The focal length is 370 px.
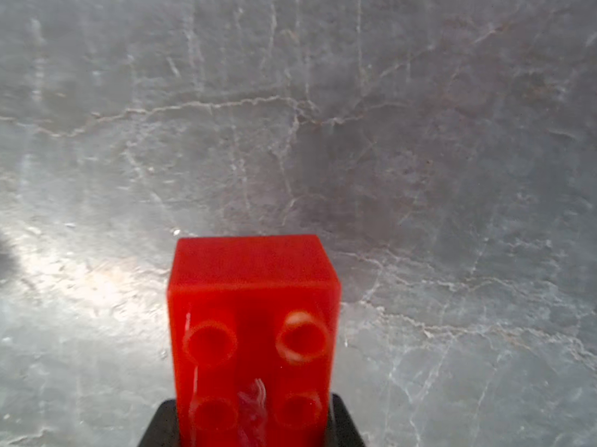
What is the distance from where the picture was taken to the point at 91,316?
0.418ft

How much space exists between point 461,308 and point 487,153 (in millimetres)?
54

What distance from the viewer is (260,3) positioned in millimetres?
107

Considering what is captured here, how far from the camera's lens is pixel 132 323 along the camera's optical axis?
0.131 meters

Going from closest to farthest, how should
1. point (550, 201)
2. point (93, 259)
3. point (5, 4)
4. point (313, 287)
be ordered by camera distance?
point (313, 287) < point (5, 4) < point (93, 259) < point (550, 201)

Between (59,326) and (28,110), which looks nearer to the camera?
(28,110)

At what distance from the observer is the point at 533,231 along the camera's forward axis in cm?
14.4

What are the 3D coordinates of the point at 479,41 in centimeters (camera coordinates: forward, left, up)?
(12.1, -5.4, 5.2)

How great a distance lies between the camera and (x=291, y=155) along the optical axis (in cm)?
12.2

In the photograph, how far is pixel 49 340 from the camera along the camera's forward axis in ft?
0.418

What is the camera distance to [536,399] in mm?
169

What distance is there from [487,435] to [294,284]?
14.9cm

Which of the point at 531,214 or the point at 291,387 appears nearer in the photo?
the point at 291,387

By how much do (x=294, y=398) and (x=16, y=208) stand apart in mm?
108

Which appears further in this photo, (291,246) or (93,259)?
(93,259)

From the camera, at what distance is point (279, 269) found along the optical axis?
0.073 meters

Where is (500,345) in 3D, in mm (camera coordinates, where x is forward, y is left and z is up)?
(157, -78, -45)

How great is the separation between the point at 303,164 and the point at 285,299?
0.062 metres

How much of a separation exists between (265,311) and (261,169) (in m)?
0.061

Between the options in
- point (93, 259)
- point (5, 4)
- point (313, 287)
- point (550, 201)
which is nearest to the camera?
point (313, 287)

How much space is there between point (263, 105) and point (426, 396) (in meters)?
0.127

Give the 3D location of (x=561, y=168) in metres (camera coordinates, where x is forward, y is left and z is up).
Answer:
(0.139, -0.087, 0.017)

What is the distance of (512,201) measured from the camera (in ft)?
0.458
